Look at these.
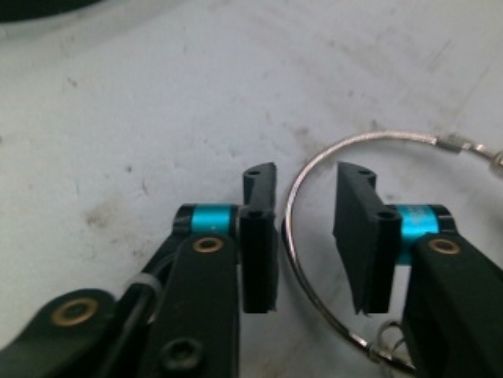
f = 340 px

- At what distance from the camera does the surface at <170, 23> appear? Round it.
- 16 cm
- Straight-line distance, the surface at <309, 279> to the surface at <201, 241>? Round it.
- 5 cm
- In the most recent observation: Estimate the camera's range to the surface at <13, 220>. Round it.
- 11 cm
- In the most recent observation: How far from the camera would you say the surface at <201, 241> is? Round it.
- 7 cm
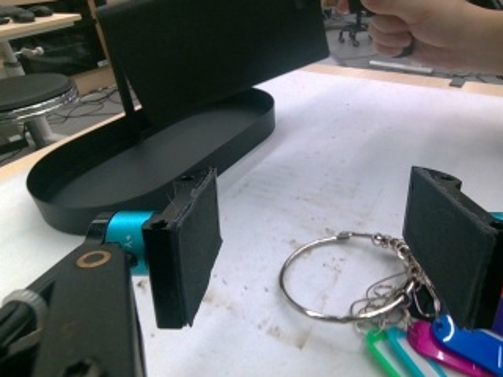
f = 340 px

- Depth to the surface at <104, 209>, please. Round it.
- 28 cm
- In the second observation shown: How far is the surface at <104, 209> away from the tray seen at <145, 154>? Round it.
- 14 cm
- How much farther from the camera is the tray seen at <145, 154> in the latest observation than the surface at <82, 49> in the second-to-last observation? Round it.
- 26 cm
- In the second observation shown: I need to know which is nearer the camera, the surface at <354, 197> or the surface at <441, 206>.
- The surface at <441, 206>
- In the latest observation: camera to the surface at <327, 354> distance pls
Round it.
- 19 cm
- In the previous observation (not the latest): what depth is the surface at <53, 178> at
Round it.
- 11 cm
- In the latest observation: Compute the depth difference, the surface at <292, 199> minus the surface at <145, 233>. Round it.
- 23 cm
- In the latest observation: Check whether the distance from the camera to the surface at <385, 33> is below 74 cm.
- Yes
